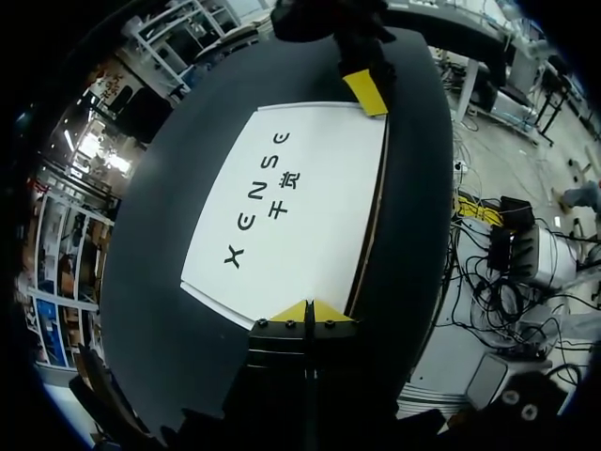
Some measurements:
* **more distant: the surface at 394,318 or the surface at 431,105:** The surface at 431,105.
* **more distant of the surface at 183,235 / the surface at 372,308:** The surface at 183,235.
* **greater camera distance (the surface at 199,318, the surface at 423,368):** The surface at 423,368.
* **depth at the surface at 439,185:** 14.8 cm.
